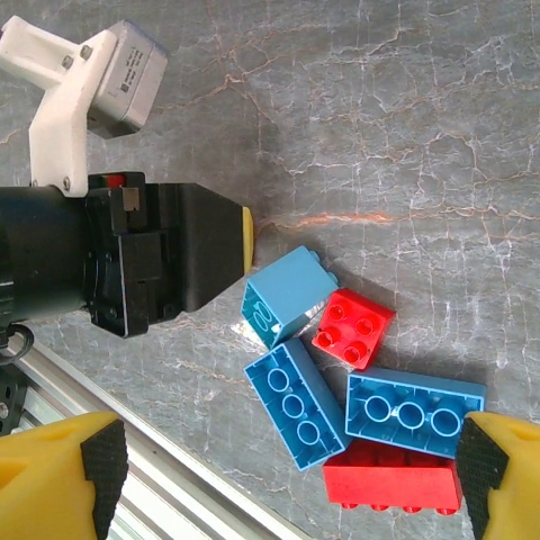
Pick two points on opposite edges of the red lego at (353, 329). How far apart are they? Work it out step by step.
True span ~ 3.2 cm
Edge pixels: (323, 314), (379, 342)
Apparent span = sqrt((379 - 323)**2 + (342 - 314)**2) = 63 px
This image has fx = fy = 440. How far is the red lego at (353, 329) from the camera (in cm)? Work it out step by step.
Distance = focal length * true span / apparent span = 440 * 3.2 / 63 = 22.3 cm
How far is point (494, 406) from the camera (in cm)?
21.4
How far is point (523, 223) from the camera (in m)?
0.205
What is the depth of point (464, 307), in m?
0.218
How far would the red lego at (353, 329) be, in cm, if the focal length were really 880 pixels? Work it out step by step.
Distance = focal length * true span / apparent span = 880 * 3.2 / 63 = 44.7 cm
